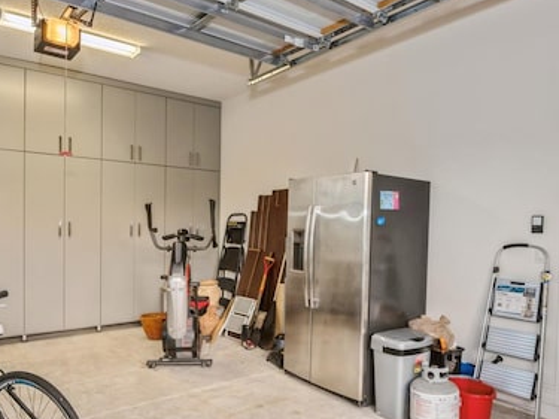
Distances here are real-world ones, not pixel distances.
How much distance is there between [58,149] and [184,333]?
2.60 m

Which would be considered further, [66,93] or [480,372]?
[66,93]

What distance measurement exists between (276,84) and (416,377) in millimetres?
3658

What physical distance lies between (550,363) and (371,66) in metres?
2.85

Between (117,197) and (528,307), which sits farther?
(117,197)

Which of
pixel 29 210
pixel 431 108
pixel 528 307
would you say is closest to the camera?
pixel 528 307

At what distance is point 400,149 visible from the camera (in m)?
3.98

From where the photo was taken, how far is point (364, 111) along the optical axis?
4.29 m

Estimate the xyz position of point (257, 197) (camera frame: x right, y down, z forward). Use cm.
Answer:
(-29, -15, 566)

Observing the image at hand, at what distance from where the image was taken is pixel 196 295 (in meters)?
4.33

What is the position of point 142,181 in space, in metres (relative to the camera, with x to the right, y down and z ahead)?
(-1.75, -0.35, 5.62)

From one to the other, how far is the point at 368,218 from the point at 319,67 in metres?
2.19

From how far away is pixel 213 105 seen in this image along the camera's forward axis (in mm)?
6336

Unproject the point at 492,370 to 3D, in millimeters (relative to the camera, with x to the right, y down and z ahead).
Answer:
(1534, 1165, 3186)

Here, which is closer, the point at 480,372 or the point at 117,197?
the point at 480,372

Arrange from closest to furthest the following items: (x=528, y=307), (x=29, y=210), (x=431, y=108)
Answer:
(x=528, y=307) < (x=431, y=108) < (x=29, y=210)

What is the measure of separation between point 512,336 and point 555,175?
1152mm

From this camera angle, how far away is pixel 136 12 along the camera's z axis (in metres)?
3.19

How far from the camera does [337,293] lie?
3.43 meters

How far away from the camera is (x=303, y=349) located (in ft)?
12.2

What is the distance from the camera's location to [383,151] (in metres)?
4.11

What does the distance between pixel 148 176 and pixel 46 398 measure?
3.99 meters

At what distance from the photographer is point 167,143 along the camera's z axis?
5.86 metres
